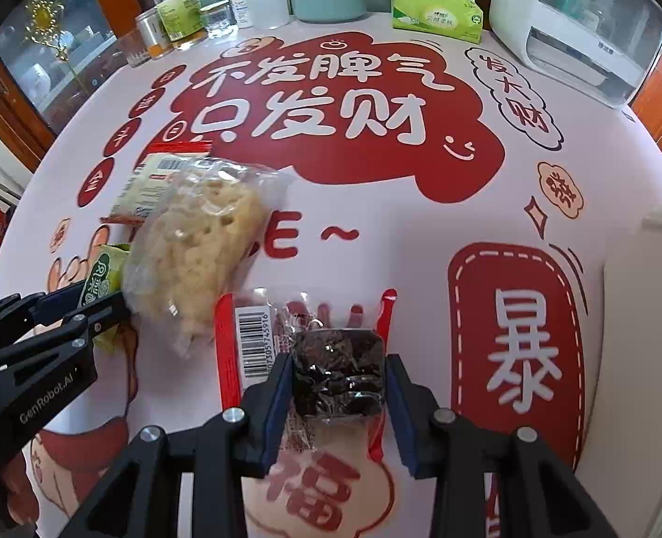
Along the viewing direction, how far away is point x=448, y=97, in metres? 0.210 m
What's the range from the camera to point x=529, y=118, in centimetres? 20.0 cm
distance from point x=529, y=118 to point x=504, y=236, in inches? 6.4 in
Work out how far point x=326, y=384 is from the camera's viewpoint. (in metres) 0.107 m
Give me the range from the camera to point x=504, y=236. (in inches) 6.0 in
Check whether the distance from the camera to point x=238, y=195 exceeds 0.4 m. nope
